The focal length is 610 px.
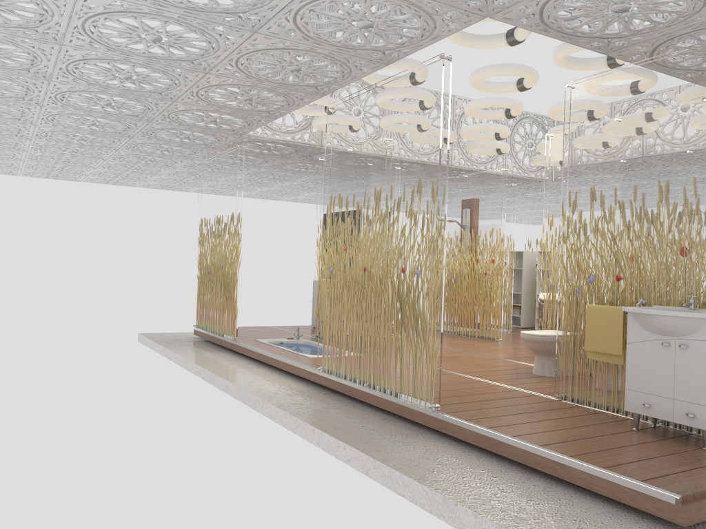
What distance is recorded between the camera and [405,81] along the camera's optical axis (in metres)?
4.84

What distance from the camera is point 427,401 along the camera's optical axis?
4.46 meters

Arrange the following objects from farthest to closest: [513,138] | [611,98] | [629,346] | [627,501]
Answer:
[513,138] > [611,98] > [629,346] > [627,501]

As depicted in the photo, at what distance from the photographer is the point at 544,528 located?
2.85 meters

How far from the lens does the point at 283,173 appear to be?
1174 centimetres

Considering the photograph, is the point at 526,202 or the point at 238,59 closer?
the point at 238,59

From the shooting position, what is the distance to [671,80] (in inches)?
167

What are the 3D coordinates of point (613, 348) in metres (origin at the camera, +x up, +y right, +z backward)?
(-0.61, 1.90, -4.45)

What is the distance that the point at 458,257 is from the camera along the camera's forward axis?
9930mm

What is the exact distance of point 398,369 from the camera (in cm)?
478

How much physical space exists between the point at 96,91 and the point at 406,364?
4422 mm

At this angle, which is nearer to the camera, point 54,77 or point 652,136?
point 652,136

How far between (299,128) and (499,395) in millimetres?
5260

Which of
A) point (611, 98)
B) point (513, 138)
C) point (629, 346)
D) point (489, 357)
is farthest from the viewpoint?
point (513, 138)

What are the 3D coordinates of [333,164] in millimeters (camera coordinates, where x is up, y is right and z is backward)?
(950, -187, -5830)

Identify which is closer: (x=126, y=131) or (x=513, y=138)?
(x=126, y=131)

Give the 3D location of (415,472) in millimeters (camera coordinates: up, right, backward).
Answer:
(-1219, 366, -3586)

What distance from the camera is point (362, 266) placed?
530cm

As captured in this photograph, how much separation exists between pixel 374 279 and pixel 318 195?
3932mm

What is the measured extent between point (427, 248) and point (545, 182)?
2889mm

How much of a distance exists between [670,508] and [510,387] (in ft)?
8.70

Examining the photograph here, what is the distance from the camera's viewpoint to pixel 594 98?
4.79m

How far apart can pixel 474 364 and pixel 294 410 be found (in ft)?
8.53
